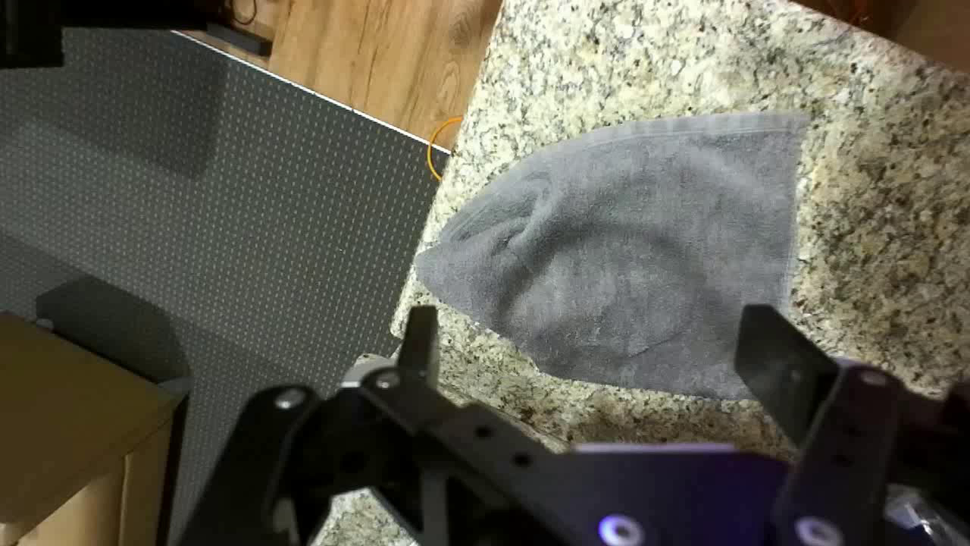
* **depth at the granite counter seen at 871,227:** 53.9 cm
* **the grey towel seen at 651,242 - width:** 37.2 cm
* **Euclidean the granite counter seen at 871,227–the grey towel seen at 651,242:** 20.7 cm
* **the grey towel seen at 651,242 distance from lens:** 56.7 cm
